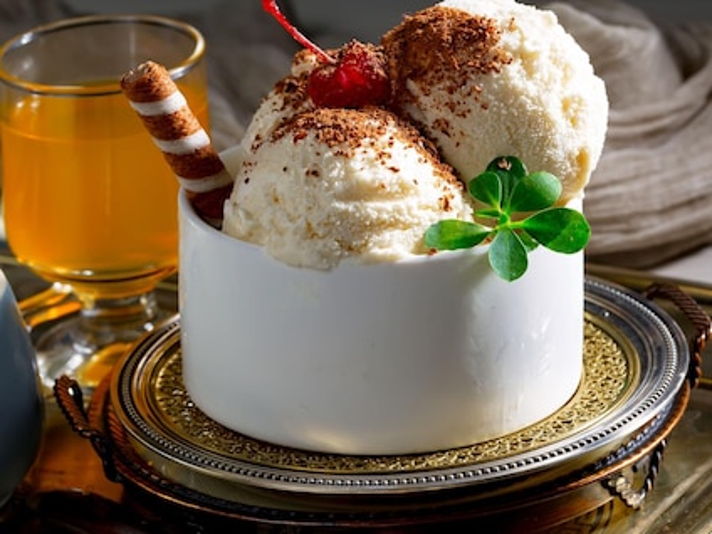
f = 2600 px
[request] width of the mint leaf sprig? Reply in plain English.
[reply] Edge to edge, the mint leaf sprig spans 3.7 cm.
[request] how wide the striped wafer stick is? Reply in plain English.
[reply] From the image, the width of the striped wafer stick is estimated at 1.1 cm.
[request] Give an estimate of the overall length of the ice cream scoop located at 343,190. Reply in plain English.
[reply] Along its longest axis, the ice cream scoop located at 343,190 measures 5.4 cm.
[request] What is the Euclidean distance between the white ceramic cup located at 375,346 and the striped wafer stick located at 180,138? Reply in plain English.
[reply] The estimated distance from the striped wafer stick located at 180,138 to the white ceramic cup located at 375,346 is 7.2 cm.
